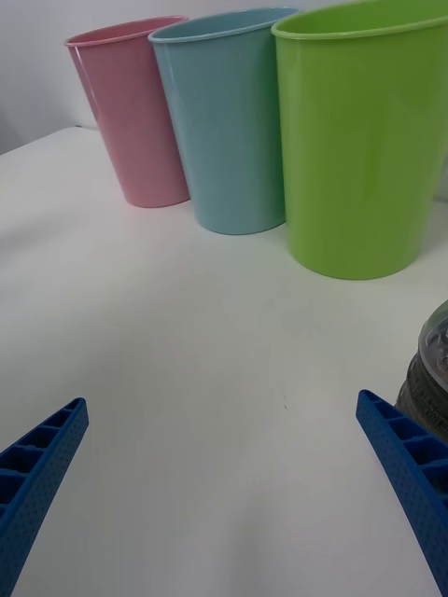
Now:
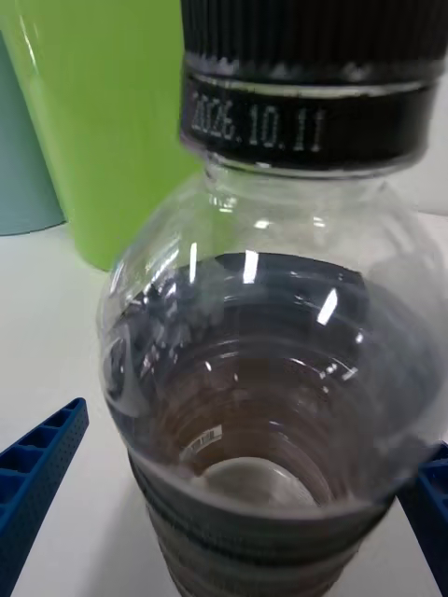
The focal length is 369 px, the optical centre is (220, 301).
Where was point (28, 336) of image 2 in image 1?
[270, 315]
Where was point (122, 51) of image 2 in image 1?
[379, 132]
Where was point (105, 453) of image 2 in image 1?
[336, 401]
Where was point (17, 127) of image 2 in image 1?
[263, 159]
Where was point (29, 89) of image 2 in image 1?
[297, 148]
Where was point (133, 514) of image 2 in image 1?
[359, 440]
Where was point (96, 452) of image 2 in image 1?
[331, 400]
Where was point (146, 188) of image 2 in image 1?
[368, 219]
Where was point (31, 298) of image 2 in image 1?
[265, 286]
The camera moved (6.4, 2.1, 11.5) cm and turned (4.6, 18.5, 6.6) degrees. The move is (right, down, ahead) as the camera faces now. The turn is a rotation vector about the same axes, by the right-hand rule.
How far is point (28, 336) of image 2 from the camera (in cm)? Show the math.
Match in image 1: (270, 315)
Lens distortion: small
Corrected for the turn = (270, 315) rotated by (-4.6, -18.5, -6.6) degrees = (153, 346)
Parallax in x = 153 - 28 = 125 px
Pixels from centre = 153 - 220 = -67 px
Depth = (focal length · move right - pixels from centre · move ahead) / parallax = (369 · 6.4 - (-67) · 11.5) / 125 = (2361.6 - (-770.5)) / 125 = 3132.1 / 125 = 25.1 cm
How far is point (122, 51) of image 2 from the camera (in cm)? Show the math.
Match in image 1: (379, 132)
Lens distortion: too large to triangulate
Depth by eye ≈ 19.5 cm
